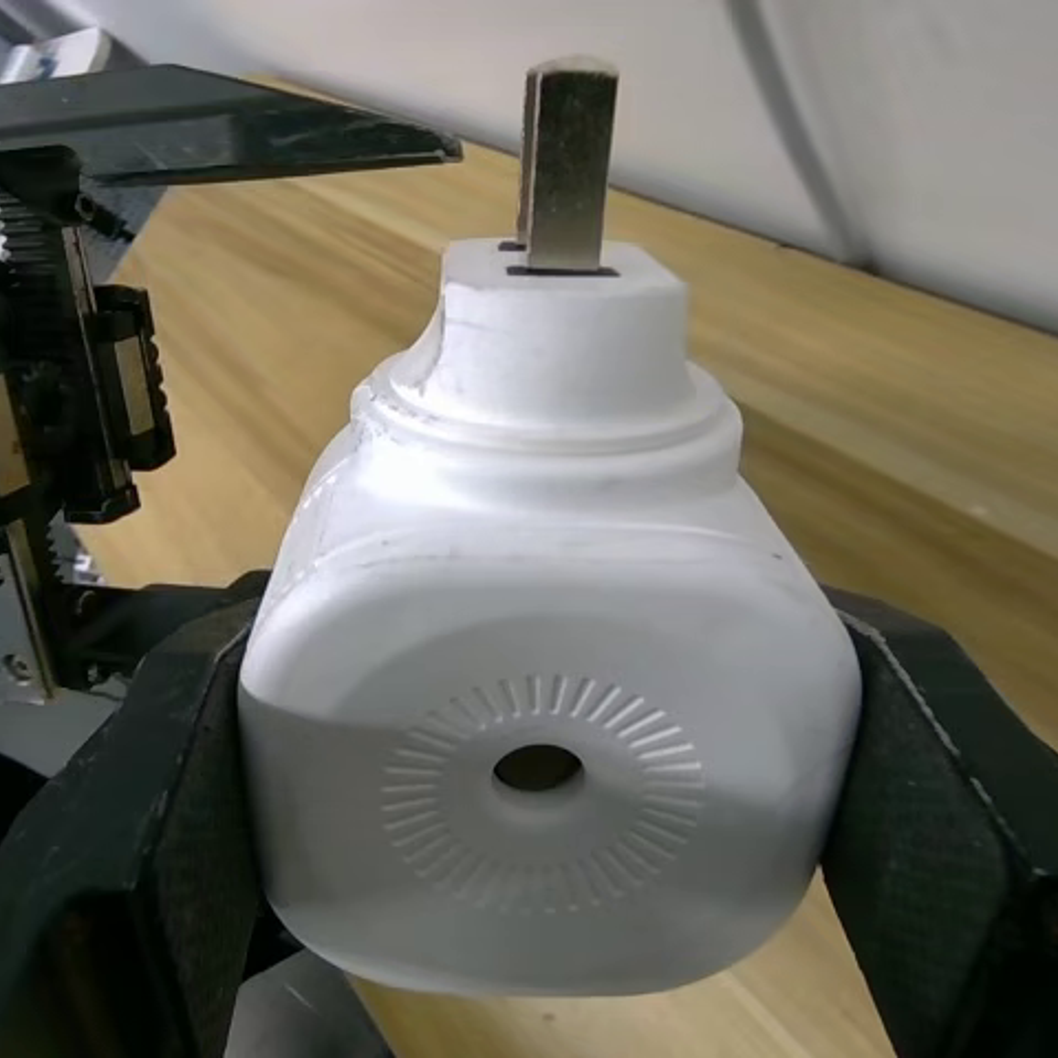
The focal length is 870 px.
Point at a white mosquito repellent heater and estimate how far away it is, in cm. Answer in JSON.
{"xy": [538, 574], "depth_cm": 6.9}
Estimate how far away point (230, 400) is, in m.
0.438
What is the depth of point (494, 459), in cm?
7.2
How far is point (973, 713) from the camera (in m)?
0.067
